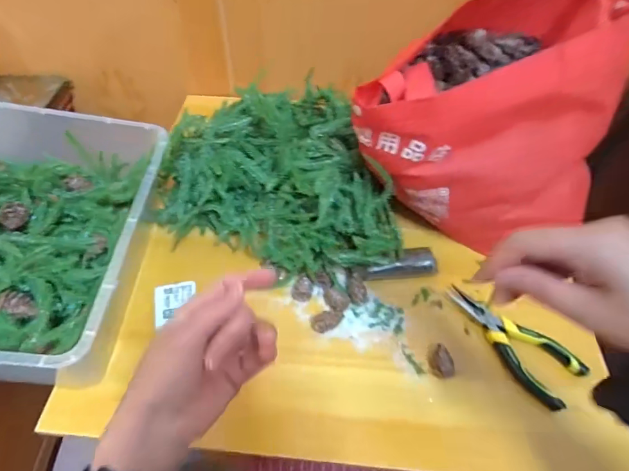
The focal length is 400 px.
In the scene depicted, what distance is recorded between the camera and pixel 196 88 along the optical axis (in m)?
0.779

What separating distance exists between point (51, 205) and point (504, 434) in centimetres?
53.8

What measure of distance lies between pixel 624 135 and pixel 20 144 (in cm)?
104.5

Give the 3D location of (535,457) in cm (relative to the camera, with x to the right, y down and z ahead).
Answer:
(22.0, 22.2, 41.4)

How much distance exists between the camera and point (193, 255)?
1.759 ft

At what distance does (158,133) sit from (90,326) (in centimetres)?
24.7

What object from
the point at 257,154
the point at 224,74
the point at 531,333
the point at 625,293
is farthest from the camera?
the point at 224,74

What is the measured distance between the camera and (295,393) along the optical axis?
48.1cm

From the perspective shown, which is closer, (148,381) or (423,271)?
(148,381)

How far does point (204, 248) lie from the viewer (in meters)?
0.544

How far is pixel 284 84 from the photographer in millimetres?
737

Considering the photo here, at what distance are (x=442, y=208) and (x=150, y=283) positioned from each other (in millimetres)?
377

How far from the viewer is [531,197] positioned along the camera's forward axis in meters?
0.493

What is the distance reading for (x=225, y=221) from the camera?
1.689 ft

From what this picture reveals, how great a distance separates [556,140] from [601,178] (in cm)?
51.9

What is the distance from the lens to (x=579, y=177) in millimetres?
514

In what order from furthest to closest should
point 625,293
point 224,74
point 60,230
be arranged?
point 224,74, point 60,230, point 625,293

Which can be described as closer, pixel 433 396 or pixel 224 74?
pixel 433 396

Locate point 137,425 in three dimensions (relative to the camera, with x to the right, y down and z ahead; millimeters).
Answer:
(-107, 115, 238)

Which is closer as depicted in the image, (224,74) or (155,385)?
(155,385)

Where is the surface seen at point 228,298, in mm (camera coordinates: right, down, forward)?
(-60, 43, 275)

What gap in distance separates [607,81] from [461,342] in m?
0.323

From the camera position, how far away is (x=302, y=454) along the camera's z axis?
0.459 m
